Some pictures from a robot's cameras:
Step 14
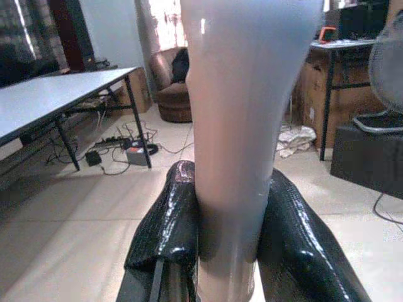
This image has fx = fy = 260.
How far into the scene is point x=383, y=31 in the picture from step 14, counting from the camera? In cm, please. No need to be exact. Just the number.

101

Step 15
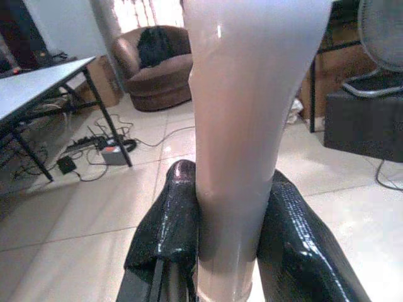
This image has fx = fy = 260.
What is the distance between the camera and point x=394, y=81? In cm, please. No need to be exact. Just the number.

104

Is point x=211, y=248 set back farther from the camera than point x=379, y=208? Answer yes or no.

no

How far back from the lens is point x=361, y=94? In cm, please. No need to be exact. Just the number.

102

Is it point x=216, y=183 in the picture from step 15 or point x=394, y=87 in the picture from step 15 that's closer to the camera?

point x=216, y=183 in the picture from step 15

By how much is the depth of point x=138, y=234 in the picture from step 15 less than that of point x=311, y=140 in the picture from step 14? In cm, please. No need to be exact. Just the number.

152

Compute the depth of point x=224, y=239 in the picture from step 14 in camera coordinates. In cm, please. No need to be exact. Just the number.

7

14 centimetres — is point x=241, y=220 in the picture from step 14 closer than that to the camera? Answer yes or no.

yes

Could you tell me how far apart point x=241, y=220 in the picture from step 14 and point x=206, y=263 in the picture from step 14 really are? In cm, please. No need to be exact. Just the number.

2

